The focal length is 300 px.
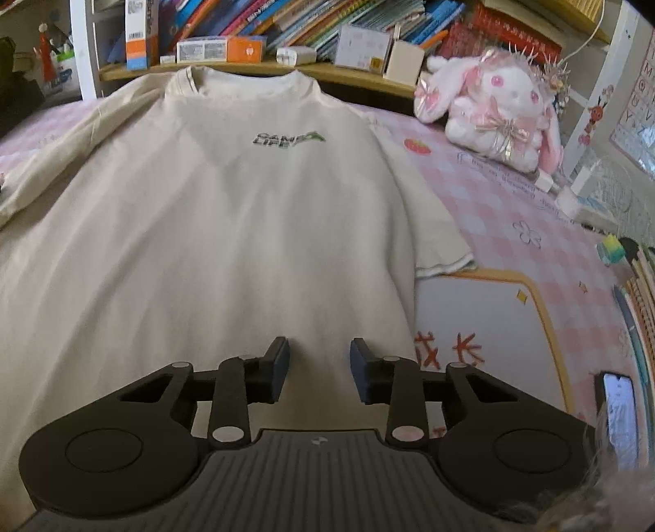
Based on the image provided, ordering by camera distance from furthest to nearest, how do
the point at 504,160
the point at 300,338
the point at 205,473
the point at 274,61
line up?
1. the point at 274,61
2. the point at 504,160
3. the point at 300,338
4. the point at 205,473

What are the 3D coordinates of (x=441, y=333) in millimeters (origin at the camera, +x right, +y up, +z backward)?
(83, -41, -188)

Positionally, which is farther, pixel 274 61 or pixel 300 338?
pixel 274 61

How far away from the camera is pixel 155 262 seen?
0.162m

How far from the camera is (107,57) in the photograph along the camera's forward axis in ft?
1.268

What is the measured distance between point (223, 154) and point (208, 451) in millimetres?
232

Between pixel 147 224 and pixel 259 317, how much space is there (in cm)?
10.2

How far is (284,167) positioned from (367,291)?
13.5 cm

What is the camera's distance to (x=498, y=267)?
0.239m

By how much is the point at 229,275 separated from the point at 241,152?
12.9cm

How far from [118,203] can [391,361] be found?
208 mm

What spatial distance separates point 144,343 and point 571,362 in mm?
311

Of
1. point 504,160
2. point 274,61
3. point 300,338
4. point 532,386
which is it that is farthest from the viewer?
point 274,61

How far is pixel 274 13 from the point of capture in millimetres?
369

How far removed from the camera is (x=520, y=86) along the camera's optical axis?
29.3 cm

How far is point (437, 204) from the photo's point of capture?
0.870ft

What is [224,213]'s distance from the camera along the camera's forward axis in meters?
0.192

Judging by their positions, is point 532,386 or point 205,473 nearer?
point 205,473

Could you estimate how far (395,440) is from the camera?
0.055 metres

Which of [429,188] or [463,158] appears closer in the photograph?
[429,188]

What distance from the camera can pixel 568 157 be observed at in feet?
1.385

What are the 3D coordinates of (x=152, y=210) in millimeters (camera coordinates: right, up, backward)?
(-112, 42, -185)

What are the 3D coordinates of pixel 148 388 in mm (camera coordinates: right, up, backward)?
(-47, -33, -72)
